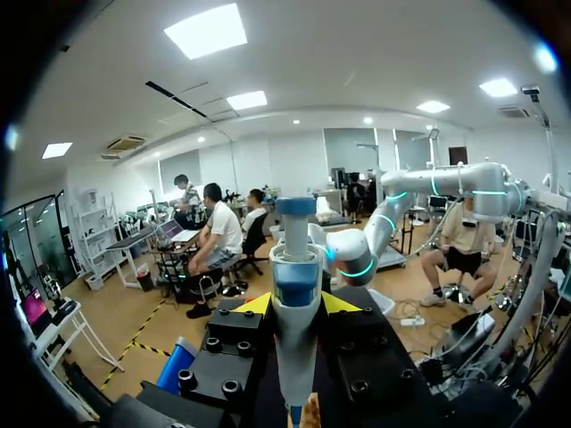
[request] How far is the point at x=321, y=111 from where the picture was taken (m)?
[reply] 3.32 m
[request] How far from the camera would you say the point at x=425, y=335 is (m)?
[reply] 1.07 m
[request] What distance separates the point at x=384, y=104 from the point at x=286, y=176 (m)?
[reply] 3.21 m
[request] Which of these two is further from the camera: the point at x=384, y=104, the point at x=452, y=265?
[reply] The point at x=384, y=104
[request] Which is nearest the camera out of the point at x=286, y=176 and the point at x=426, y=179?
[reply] The point at x=426, y=179
